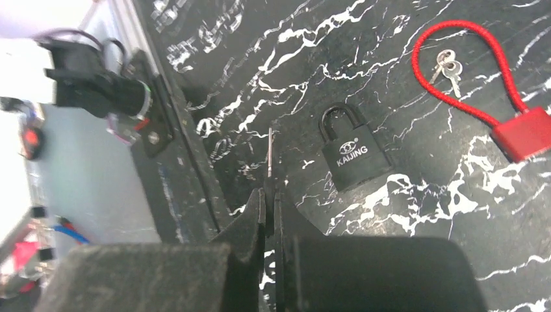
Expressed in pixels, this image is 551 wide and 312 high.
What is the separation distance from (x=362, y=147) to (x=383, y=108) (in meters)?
0.05

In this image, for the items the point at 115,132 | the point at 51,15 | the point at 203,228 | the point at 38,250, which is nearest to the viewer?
the point at 203,228

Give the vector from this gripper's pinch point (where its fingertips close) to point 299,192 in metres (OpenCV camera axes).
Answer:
(0.029, 0.019, 0.175)

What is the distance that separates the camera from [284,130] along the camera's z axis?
33.9 centimetres

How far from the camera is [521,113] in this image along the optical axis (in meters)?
0.22

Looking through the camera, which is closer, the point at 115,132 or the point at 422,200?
the point at 422,200

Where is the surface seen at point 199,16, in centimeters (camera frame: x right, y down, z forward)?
(-11.9, -21.9, 43.2)

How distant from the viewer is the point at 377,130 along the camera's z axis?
28.2 cm

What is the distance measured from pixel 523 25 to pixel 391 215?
19.1cm

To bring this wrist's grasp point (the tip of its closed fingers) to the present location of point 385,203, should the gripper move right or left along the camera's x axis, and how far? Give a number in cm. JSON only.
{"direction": "right", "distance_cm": 10.9}

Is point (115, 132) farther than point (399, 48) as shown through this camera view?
Yes

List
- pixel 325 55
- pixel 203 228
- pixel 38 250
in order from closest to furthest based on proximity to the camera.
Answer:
pixel 325 55 < pixel 203 228 < pixel 38 250

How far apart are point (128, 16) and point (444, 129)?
1.901ft

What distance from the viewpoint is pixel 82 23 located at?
0.64 m

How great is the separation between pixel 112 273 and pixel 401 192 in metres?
0.27

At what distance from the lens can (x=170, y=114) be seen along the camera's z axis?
0.46m

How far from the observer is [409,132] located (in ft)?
0.87

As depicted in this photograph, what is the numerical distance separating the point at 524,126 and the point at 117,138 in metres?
0.59

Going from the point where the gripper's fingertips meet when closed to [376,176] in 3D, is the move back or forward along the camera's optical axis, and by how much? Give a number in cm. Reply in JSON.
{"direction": "forward", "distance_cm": 11.9}

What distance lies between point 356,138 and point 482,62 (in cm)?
12.2

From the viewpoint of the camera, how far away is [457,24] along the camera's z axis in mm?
245

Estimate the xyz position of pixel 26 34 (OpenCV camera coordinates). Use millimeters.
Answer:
(-541, -271, 606)

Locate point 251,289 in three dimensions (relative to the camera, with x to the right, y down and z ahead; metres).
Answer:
(-0.005, 0.024, 0.052)

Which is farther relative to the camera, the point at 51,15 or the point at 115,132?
the point at 51,15

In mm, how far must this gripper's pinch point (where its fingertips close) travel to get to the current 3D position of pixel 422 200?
175

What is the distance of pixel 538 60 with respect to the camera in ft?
0.72

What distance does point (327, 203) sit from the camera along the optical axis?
1.003ft
